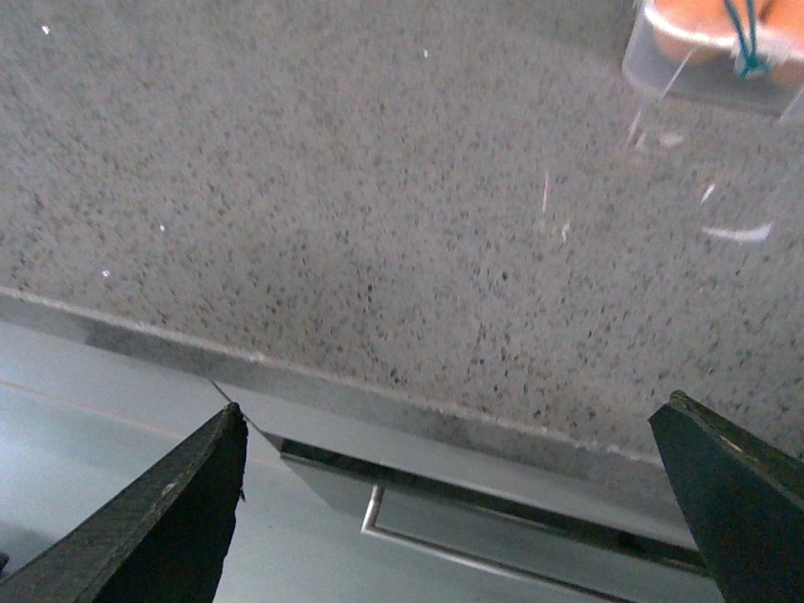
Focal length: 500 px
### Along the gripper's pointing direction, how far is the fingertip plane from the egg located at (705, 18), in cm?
Depth-wise, along the approach, the egg located at (705, 18) lies in front of the fingers by 16.5 cm.

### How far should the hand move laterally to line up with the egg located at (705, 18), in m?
To line the gripper up with the egg located at (705, 18), it needs to move 0.120 m right.

